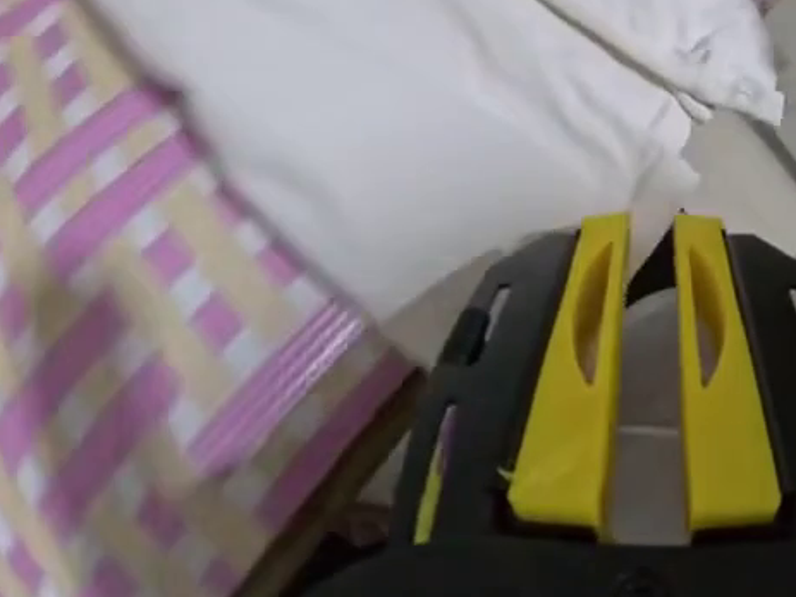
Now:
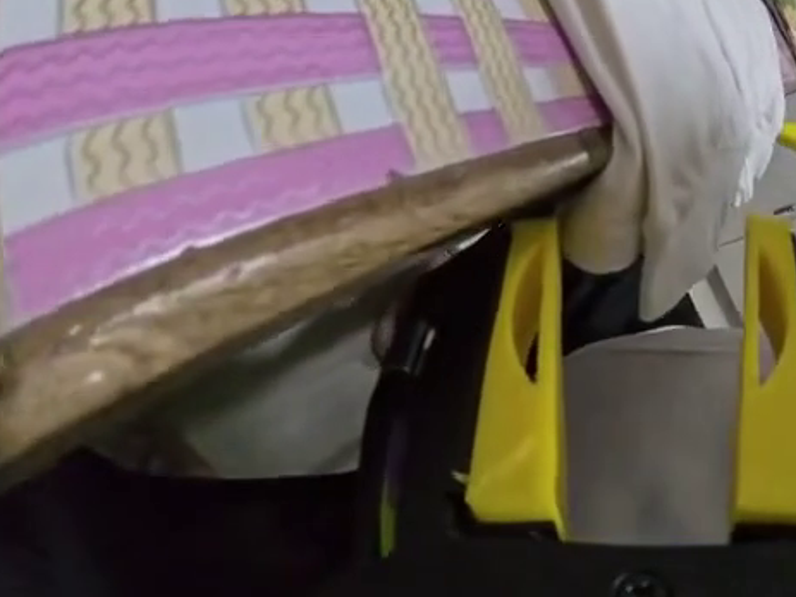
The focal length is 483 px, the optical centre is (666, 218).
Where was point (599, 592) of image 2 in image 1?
on the gripper
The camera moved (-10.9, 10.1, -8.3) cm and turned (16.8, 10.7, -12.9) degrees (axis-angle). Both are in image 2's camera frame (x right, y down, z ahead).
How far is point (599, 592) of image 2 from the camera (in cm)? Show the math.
Match in image 1: it moves with the camera, so can't triangulate
Depth: about 4.6 cm
